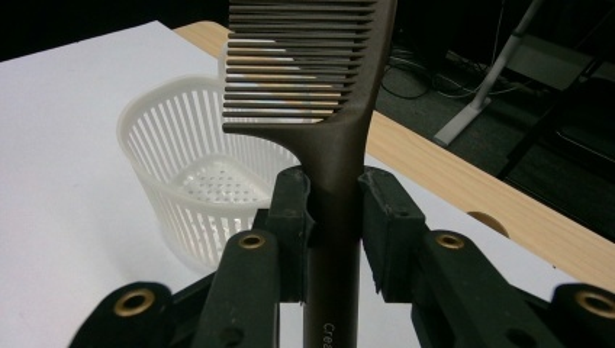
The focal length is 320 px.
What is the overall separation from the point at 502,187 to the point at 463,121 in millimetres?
1183

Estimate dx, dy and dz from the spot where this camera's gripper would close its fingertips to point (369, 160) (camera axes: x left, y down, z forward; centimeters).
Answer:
(-5.7, -2.1, 22.2)

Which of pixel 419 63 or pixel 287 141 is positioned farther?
pixel 419 63

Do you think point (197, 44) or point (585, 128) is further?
point (585, 128)

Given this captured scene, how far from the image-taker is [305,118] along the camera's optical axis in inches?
3.40

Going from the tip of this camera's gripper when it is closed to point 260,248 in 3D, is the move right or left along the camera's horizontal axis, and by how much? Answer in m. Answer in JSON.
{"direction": "left", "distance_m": 0.019}

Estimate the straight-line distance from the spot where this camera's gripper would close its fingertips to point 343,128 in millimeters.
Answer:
36

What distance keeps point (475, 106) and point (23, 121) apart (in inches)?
62.44

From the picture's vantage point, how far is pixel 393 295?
0.252 feet

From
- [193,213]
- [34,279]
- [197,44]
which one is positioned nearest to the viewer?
[193,213]

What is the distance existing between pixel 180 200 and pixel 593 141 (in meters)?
0.998

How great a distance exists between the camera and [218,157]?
30.1 cm

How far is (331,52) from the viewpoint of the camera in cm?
8.5

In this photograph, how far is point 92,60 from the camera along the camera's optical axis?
0.412 m

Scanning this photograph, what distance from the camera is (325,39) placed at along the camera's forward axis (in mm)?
85

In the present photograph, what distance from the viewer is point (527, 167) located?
4.161 feet

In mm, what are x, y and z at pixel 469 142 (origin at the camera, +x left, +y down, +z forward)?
(-692, -131, 1340)

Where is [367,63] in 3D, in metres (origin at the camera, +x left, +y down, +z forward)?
(-0.016, -0.030, 0.084)

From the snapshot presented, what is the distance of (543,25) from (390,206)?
1648 mm

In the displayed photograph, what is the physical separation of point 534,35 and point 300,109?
1.517 meters

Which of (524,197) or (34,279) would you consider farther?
(524,197)

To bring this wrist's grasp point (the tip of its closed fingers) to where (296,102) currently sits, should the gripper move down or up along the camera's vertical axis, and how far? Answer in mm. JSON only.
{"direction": "up", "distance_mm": 26}

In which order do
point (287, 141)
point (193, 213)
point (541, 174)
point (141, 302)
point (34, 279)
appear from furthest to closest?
point (541, 174)
point (34, 279)
point (193, 213)
point (287, 141)
point (141, 302)

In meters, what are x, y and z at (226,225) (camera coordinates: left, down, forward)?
(0.047, 0.031, 0.186)

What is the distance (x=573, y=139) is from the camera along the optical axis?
2.585 ft

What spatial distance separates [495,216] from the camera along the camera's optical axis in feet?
1.067

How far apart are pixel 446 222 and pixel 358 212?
0.747 ft
